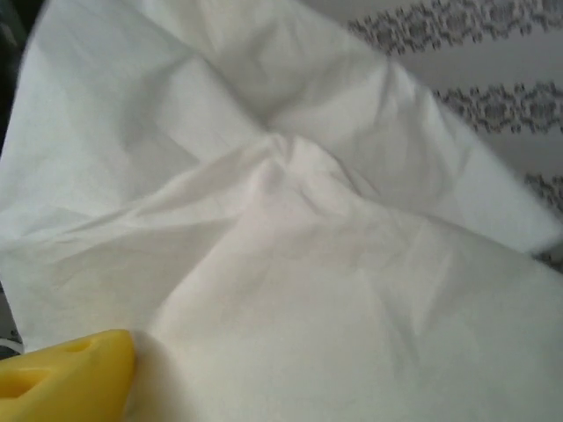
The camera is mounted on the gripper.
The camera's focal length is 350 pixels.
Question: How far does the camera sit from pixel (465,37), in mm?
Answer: around 517mm

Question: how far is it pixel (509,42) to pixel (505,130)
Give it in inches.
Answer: around 4.9in

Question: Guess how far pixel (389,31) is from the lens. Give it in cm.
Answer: around 59.0cm

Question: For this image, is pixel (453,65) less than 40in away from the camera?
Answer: yep

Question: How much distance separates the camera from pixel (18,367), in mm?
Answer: around 71mm

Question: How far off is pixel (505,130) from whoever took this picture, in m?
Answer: around 0.530m

